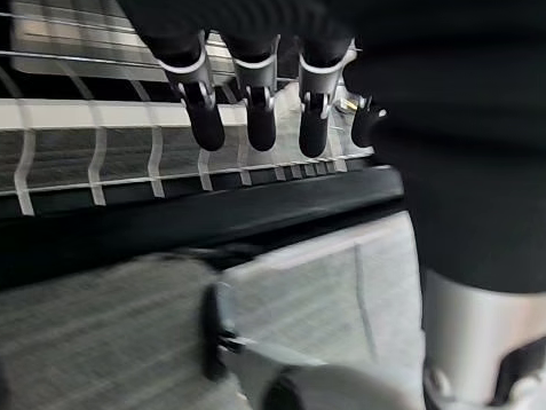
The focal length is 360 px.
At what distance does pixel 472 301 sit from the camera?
7.1cm

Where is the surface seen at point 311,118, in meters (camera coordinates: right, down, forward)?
(0.018, -0.041, 0.170)

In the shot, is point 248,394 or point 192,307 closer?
point 248,394

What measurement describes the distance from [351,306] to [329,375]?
597mm

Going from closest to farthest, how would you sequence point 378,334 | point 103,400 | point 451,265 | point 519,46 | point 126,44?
1. point 519,46
2. point 451,265
3. point 126,44
4. point 103,400
5. point 378,334

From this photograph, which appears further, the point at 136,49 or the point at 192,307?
the point at 192,307

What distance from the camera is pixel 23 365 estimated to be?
1.915ft

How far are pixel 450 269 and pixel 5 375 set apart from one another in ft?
2.31

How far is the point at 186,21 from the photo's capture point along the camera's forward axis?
0.08 meters

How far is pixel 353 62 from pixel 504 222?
4.1cm

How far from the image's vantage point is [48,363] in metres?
0.60

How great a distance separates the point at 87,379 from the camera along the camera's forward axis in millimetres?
621

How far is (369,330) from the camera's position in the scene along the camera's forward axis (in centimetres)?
96.9

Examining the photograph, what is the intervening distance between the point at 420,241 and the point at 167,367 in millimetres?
715

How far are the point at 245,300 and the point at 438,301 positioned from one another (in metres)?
0.74

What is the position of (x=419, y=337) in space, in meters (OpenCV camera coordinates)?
(0.465, 0.422, 1.080)

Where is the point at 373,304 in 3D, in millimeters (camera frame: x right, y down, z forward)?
(290, 287, 1000)

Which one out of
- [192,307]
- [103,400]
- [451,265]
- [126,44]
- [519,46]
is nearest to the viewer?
[519,46]

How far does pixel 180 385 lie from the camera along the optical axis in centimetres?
68.7

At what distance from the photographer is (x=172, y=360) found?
0.69m

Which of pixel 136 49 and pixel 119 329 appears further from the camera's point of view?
pixel 119 329

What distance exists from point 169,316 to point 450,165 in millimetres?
722

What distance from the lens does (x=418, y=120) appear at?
0.198 ft
